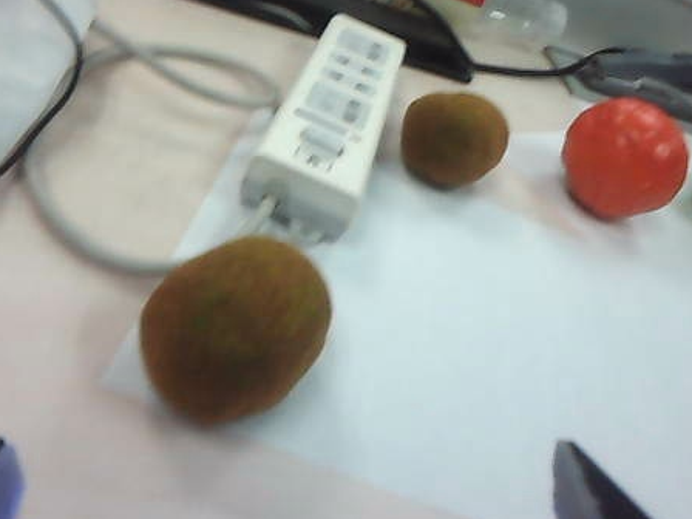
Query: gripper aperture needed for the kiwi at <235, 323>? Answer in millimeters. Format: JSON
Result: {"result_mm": 67}
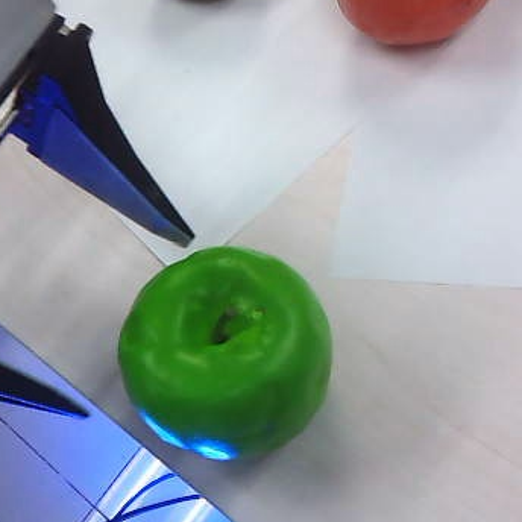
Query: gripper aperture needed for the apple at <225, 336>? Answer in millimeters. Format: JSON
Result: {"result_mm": 74}
